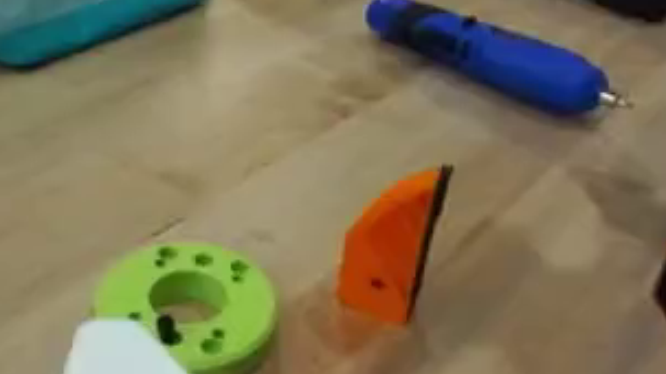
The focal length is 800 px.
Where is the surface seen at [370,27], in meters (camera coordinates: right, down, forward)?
(0.032, -0.137, 0.706)

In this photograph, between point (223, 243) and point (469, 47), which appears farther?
point (469, 47)

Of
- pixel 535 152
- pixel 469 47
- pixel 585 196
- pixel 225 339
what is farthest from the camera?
pixel 469 47

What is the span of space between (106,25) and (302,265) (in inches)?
12.14

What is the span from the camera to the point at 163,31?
0.680 metres

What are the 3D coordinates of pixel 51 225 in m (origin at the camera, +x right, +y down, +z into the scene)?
(-0.161, 0.022, 0.449)

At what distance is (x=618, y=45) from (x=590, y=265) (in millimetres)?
348

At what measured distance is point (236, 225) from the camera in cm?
46.9

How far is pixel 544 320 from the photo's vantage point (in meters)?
0.435

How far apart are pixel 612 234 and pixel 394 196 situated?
186 millimetres

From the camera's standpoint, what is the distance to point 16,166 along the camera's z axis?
49.4cm

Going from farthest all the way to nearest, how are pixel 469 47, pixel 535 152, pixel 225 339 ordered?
pixel 469 47
pixel 535 152
pixel 225 339

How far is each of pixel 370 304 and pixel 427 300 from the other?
0.122 feet

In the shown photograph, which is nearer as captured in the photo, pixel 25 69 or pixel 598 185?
pixel 598 185

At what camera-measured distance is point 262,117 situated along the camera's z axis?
57.9 cm

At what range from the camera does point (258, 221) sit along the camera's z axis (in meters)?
0.476

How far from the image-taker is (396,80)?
650 mm

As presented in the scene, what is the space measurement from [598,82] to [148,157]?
1.092 ft

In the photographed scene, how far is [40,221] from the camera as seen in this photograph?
0.452 meters

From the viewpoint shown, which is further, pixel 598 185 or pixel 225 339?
pixel 598 185

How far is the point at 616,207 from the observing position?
21.02 inches

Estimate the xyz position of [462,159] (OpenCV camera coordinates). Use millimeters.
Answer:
(89, -18, 561)

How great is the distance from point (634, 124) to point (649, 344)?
252 millimetres
